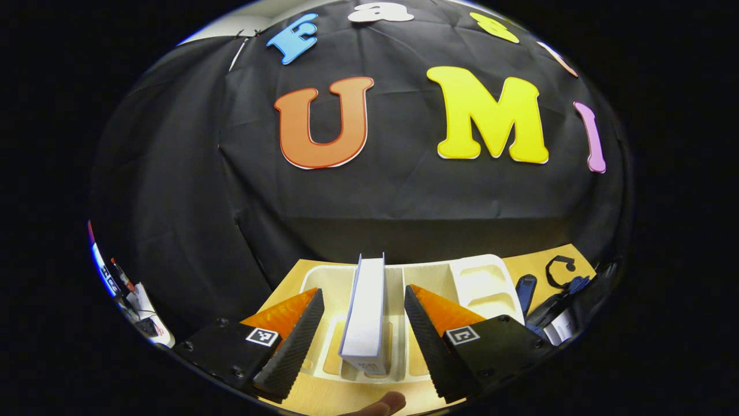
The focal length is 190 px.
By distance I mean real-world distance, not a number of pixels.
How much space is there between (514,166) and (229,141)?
0.886m

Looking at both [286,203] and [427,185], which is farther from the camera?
[286,203]

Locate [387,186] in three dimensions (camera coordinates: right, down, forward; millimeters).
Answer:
(51, -67, 456)

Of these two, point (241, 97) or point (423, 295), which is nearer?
point (423, 295)

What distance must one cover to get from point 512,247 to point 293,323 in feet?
2.036

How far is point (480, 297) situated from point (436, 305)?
0.545ft

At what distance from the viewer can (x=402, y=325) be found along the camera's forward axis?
30.9cm

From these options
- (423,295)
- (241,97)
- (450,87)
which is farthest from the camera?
(241,97)

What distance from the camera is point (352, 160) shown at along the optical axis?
456mm

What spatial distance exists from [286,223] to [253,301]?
0.489 metres

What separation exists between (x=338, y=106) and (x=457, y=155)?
0.345 m

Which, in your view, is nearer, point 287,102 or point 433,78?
point 433,78

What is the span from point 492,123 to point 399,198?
34.0 centimetres

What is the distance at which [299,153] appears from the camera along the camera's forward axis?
46.5cm

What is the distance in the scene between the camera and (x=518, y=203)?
37.9cm

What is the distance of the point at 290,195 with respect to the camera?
1.670ft

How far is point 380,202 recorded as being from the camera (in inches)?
18.46

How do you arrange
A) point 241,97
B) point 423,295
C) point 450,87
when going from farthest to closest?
1. point 241,97
2. point 450,87
3. point 423,295

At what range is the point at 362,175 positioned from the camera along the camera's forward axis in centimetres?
46.2

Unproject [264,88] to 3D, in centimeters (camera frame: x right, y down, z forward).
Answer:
(-33.7, -45.4, 39.5)

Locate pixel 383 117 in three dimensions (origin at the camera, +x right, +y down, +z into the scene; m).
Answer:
(0.039, -0.268, 0.407)

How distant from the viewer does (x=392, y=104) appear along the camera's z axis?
0.390 m

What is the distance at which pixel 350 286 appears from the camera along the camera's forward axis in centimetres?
29.9
